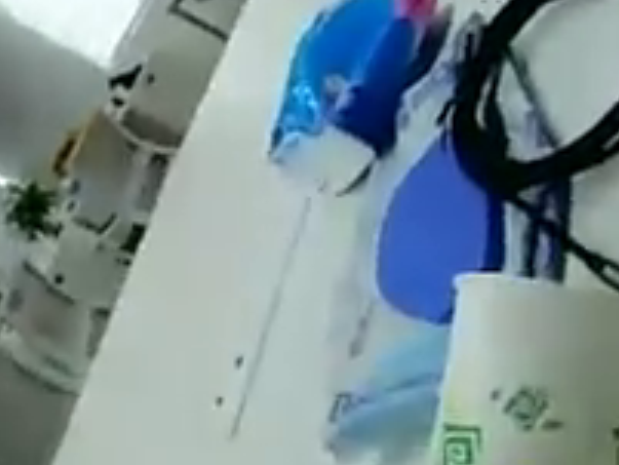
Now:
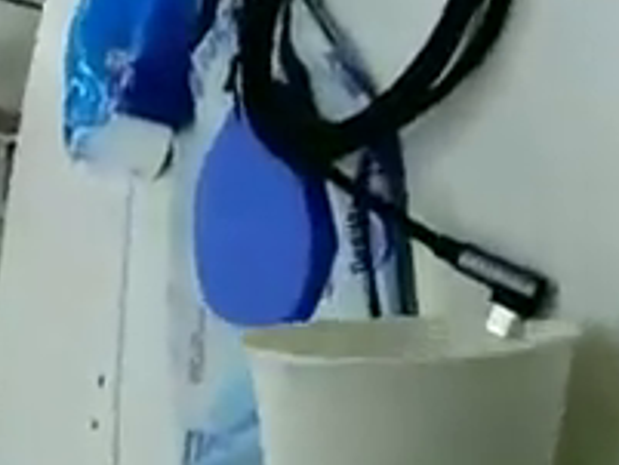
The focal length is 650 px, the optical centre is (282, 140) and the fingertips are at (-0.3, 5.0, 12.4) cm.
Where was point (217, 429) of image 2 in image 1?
[369, 391]
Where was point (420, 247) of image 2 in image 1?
[575, 262]
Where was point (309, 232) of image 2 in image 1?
[485, 243]
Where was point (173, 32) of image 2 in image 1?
[390, 72]
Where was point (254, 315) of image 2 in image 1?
[418, 306]
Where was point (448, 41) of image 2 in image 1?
out of view
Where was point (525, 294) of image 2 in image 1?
out of view
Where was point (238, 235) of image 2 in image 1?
[423, 238]
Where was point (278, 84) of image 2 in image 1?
[479, 129]
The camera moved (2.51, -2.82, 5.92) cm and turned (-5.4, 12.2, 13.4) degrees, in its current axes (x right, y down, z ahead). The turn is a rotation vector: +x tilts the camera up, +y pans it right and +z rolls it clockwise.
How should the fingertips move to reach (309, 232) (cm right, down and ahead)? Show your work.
In image 1: (485, 243)
Lens distortion: small
Without the rotation = (485, 243) rotated by (5.4, -12.2, -13.4) degrees = (351, 147)
Shift in y = 147 - 232 = -85 px
Pixels from centre = 147 - 140 = 7 px
Depth = (focal length · move down - pixels from centre · move ahead) / shift = (650 · (-2.82) - 7 · 5.92) / (-85) = (-1833 - 41.44) / (-85) = -1874.44 / (-85) = 22.1 cm
Right of the camera = (x - centre x) · depth / focal length = (309 - 282) · 22.1 / 650 = 0.9 cm
Down from the camera = (y - centre y) · depth / focal length = (232 - 140) · 22.1 / 650 = 3.1 cm
Offset = (right, down, depth) - fingertips = (0.9, 3.1, 22.1) - (-0.3, 5.0, 12.4) = (1.2, -1.9, 9.7) cm
Would the fingertips close on that exact spot? no
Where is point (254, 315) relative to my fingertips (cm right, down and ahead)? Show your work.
In image 1: (418, 306)
Lens distortion: small
Without the rotation = (418, 306) rotated by (5.4, -12.2, -13.4) degrees = (304, 220)
Shift in y = 220 - 315 = -95 px
Pixels from centre = 220 - 140 = 80 px
Depth = (focal length · move down - pixels from centre · move ahead) / shift = (650 · (-2.82) - 80 · 5.92) / (-95) = (-1833 - 473.6) / (-95) = -2306.6 / (-95) = 24.3 cm
Right of the camera ≈ -1.1 cm
Down from the camera ≈ 6.7 cm
Offset = (right, down, depth) - fingertips = (-1.1, 6.7, 24.3) - (-0.3, 5.0, 12.4) = (-0.8, 1.7, 11.9) cm
Would the fingertips close on that exact spot? no
